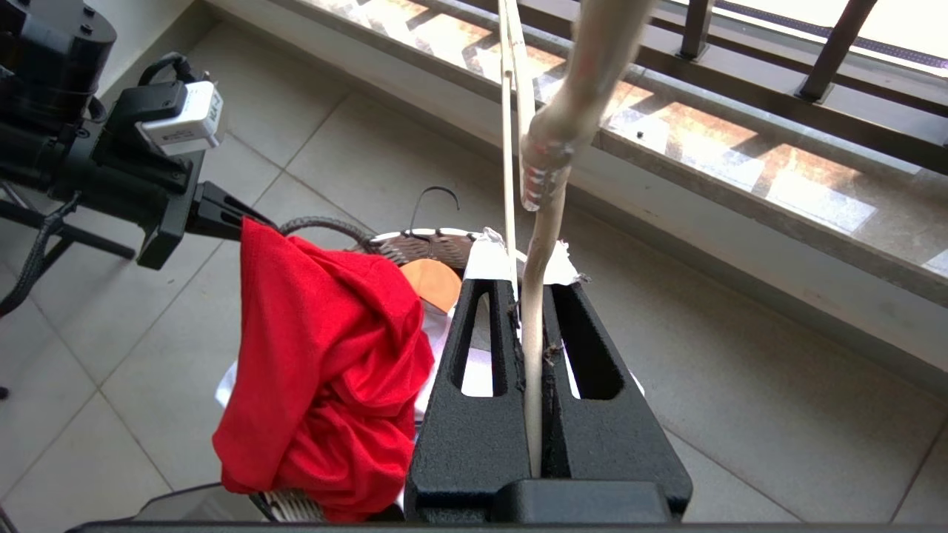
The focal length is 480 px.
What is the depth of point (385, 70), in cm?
90.8
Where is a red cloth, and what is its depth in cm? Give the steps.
Position in the image: (314, 435)
Opposite edges: (238, 362), (420, 388)
Size in the image = sqrt((420 - 238)**2 + (388 - 362)**2) = 184 px
Physical size ~ 16.1 cm
Depth = focal length * physical size / size in the image = 480 * 16.1 / 184 = 42.0 cm
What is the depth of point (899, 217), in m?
0.470
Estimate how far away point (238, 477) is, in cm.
41.0
